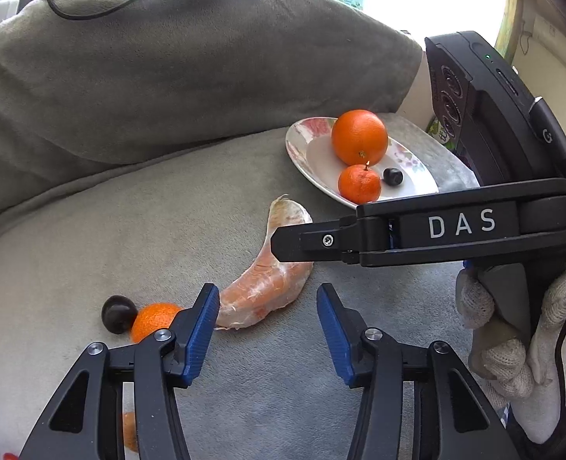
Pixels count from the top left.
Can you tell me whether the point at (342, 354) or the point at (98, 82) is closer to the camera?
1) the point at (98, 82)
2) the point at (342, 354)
2)
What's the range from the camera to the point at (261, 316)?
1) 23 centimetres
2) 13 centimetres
2)
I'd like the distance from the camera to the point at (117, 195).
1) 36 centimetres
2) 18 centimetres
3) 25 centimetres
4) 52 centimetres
2)
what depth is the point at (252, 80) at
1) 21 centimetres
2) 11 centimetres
1)
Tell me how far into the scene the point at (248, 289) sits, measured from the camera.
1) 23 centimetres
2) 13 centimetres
2)
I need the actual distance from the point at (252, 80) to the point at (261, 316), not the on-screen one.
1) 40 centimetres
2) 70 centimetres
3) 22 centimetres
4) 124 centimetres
3)
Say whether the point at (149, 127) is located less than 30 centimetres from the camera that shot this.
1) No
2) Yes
2)
